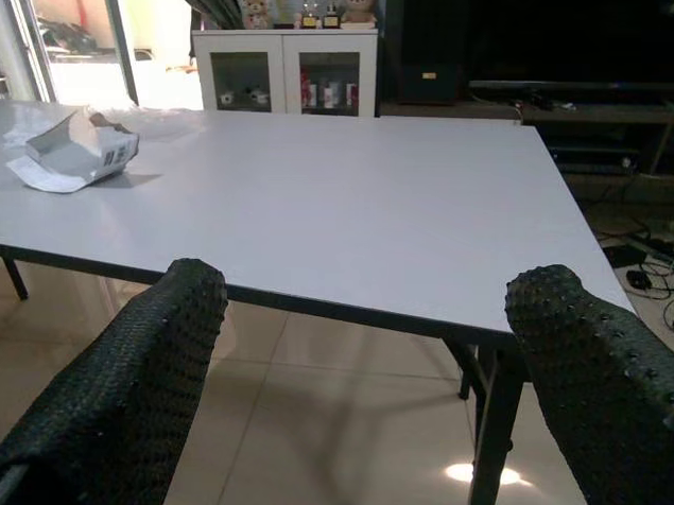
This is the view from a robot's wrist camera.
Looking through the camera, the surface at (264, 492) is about 80.4 cm away.
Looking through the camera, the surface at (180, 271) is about 8.9 cm away.
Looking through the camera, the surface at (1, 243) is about 37.3 cm away.
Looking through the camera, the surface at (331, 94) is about 153.5 cm away.
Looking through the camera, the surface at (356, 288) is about 31.8 cm away.
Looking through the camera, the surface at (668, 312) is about 128.8 cm away.
